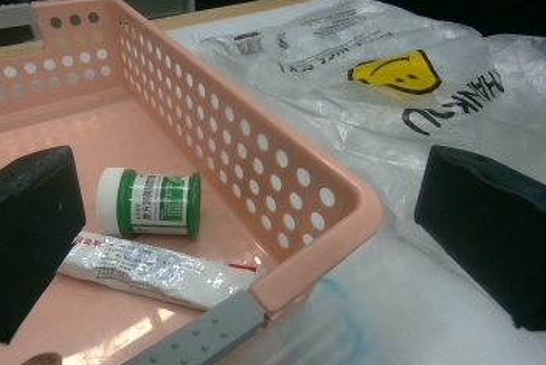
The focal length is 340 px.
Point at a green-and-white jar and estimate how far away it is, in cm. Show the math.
Location: (151, 202)
Edge pixels: (98, 202), (199, 204)
Size in the image = sqrt((199 - 98)^2 + (204 - 202)^2) = 101 px
Actual size ≈ 5.4 cm
Depth = focal length * actual size / size in the image = 340 * 5.4 / 101 = 18.2 cm
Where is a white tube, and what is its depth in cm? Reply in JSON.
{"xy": [152, 269], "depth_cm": 17.7}
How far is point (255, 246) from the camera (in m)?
0.206
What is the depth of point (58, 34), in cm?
27.4
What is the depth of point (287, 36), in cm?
40.7
